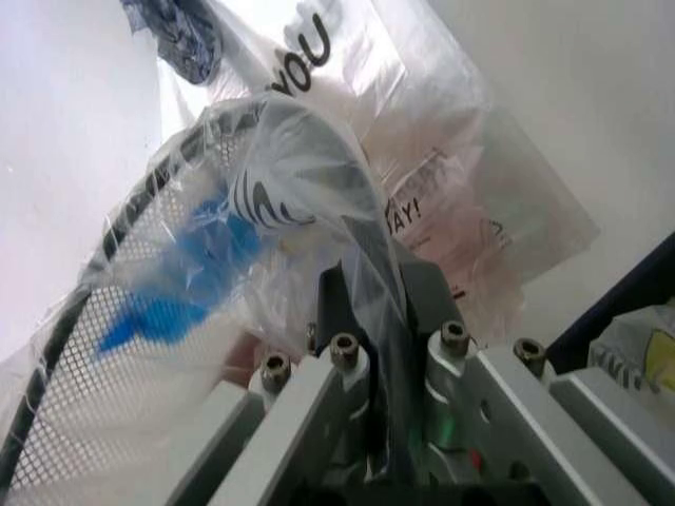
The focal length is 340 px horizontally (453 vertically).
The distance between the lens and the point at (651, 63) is 12.9in.
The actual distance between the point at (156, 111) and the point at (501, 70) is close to 14.5in.
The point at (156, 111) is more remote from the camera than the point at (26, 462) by 8.1in.
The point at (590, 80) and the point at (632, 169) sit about 3.5in from each other.
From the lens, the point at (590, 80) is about 13.2in away.
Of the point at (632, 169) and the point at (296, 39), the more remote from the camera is the point at (632, 169).
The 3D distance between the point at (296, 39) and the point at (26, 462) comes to 11.0in.
